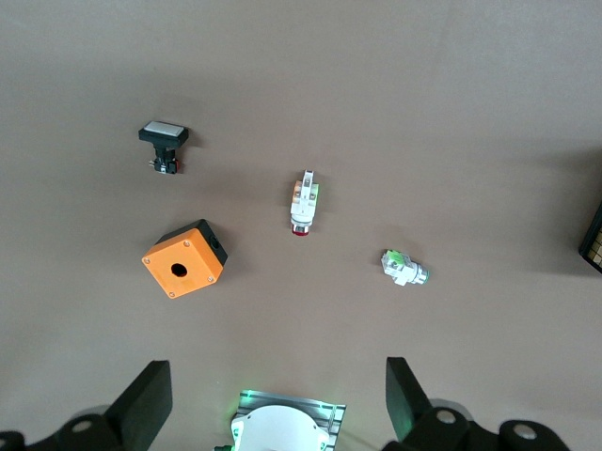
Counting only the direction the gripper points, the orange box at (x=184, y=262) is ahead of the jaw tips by 30.7 cm.
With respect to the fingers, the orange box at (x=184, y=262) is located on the left.
